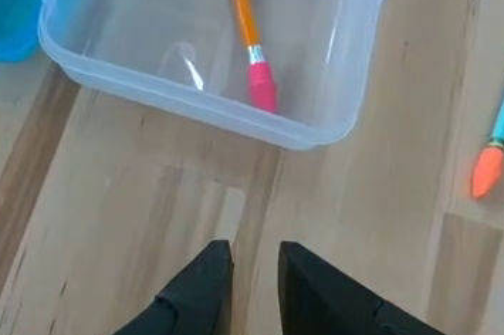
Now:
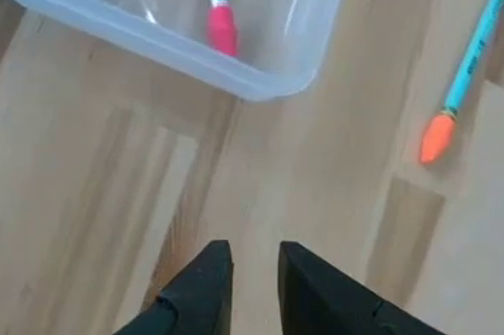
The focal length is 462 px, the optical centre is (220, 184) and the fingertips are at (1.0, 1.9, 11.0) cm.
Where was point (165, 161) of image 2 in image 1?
[216, 212]
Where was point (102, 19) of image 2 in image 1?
[149, 89]
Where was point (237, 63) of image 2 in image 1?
[278, 118]
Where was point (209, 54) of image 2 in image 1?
[250, 112]
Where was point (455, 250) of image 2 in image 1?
out of view
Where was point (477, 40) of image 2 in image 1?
out of view
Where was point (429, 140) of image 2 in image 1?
[479, 174]
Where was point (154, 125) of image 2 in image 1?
[203, 180]
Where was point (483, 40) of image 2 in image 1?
out of view
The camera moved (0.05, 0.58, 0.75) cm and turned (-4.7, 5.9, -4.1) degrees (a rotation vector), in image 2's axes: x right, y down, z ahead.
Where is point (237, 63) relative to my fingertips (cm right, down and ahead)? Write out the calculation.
Match in image 1: (278, 118)
Lens distortion: small
Without the rotation = (278, 118) rotated by (4.7, -5.9, 4.1) degrees = (237, 82)
Shift in y = 82 − 63 = 19 px
Pixels from centre = 82 − 184 = -102 px
Depth = (focal length × move down − pixels from centre × move ahead) ÷ shift = (462 × 0.58 − (-102) × 0.75) ÷ 19 = (267.96 − (-76.5)) ÷ 19 = 344.46 ÷ 19 = 18.1 cm
Right of the camera = (x − centre x) × depth ÷ focal length = (237 − 220) × 18.1 ÷ 462 = 0.7 cm
Down from the camera = (y − centre y) × depth ÷ focal length = (63 − 184) × 18.1 ÷ 462 = -4.7 cm
Offset = (right, down, depth) − fingertips = (0.7, -4.7, 18.1) − (1.0, 1.9, 11.0) = (-0.3, -6.6, 7.1) cm
Between the fingers? no
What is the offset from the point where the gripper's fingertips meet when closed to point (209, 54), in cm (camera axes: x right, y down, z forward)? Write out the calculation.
Match in image 1: (250, 112)
Lens distortion: small
Without the rotation = (250, 112) rotated by (4.7, -5.9, 4.1) degrees = (209, 73)
Shift in y = 73 − 54 = 19 px
Pixels from centre = 73 − 184 = -111 px
Depth = (focal length × move down − pixels from centre × move ahead) ÷ shift = (462 × 0.58 − (-111) × 0.75) ÷ 19 = (267.96 − (-83.25)) ÷ 19 = 351.21 ÷ 19 = 18.5 cm
Right of the camera = (x − centre x) × depth ÷ focal length = (209 − 220) × 18.5 ÷ 462 = -0.4 cm
Down from the camera = (y − centre y) × depth ÷ focal length = (54 − 184) × 18.5 ÷ 462 = -5.2 cm
Offset = (right, down, depth) − fingertips = (-0.4, -5.2, 18.5) − (1.0, 1.9, 11.0) = (-1.4, -7.1, 7.5) cm
Between the fingers? no
